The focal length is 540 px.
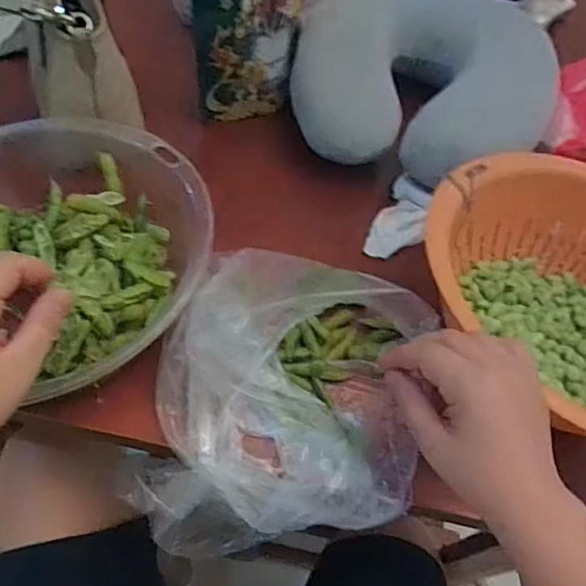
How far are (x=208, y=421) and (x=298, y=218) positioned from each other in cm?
25.2

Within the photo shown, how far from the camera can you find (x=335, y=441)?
405 millimetres

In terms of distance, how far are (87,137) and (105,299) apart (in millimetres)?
166

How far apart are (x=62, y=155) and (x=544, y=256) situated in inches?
17.43

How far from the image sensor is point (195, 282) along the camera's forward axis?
398mm

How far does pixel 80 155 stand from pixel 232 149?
0.19 m

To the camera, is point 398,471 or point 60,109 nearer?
point 398,471

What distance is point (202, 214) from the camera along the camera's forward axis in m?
0.43

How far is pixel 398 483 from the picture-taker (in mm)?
408

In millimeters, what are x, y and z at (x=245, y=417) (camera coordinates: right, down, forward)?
(-39, 99, 417)

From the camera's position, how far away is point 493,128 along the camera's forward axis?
0.56m

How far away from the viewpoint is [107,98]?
49.3 cm

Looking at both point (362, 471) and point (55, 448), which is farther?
point (55, 448)

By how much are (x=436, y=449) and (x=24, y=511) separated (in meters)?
0.40

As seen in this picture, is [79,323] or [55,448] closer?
[79,323]

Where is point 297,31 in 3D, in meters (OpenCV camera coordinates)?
(0.000, -0.262, 0.612)

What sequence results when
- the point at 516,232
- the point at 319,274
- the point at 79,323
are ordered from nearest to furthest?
the point at 79,323
the point at 319,274
the point at 516,232

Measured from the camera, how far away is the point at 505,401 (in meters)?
0.32

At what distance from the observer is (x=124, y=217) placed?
47.8 cm

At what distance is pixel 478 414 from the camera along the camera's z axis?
311 mm

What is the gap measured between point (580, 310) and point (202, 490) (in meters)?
0.36

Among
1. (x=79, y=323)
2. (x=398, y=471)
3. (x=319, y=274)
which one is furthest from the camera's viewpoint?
(x=319, y=274)

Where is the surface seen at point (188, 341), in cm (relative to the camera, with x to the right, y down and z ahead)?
(-8.0, 3.8, 40.3)
